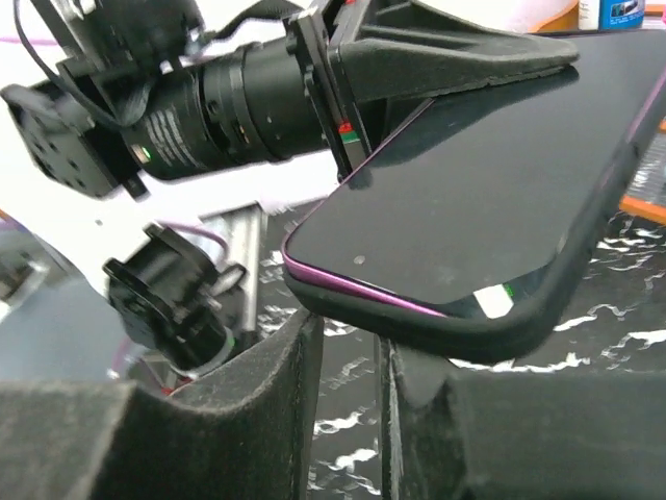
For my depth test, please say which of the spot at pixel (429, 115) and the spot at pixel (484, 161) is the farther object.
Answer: the spot at pixel (429, 115)
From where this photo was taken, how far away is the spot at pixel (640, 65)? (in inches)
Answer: around 5.4 inches
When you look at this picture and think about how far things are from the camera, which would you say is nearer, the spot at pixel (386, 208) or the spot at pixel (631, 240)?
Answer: the spot at pixel (386, 208)
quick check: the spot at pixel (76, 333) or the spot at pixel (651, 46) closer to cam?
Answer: the spot at pixel (651, 46)
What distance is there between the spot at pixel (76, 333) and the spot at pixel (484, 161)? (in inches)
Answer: around 23.8 inches
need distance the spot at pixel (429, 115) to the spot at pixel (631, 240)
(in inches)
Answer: around 15.3 inches
